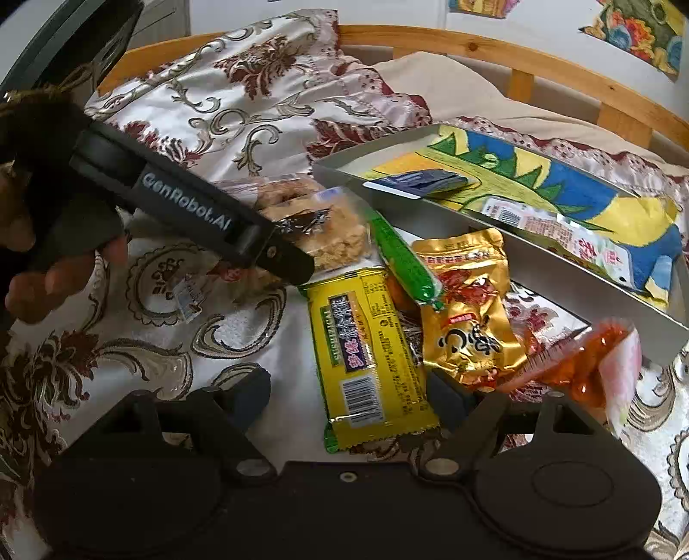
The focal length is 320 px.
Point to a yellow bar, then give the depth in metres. (366, 345), 0.17 metres
